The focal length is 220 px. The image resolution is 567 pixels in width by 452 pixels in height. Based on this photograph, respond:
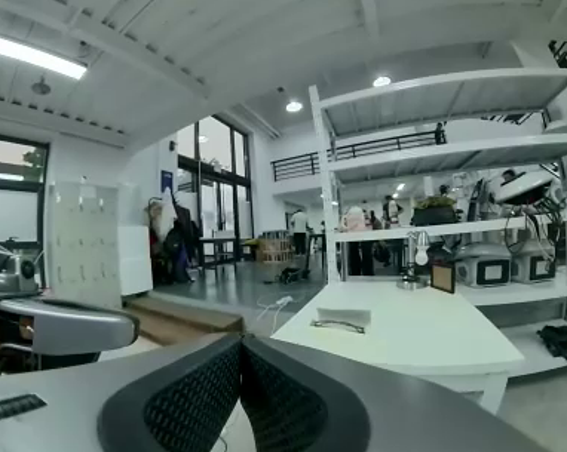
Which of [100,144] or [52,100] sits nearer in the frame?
[52,100]

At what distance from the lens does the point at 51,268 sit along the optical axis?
183.5 cm

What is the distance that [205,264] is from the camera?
467.3 centimetres

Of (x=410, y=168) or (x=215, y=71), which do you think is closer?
(x=410, y=168)

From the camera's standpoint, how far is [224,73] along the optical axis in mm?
2119

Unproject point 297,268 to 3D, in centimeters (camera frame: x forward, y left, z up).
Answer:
(349.2, -22.6, -67.0)

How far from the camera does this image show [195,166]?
16.131 feet

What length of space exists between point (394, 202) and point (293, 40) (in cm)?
173.0

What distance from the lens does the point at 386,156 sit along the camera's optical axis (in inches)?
45.86

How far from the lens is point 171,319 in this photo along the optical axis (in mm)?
2206

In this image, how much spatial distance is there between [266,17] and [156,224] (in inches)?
127.38

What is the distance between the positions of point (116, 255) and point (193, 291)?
1.196 meters

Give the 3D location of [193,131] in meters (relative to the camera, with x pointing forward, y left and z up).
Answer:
(4.954, 2.157, 2.360)

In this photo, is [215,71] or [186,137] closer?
[215,71]

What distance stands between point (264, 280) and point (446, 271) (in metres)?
2.982

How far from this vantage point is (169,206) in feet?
11.075

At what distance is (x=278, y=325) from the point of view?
2049 mm

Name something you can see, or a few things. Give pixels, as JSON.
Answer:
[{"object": "glasses case", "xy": [352, 316]}]
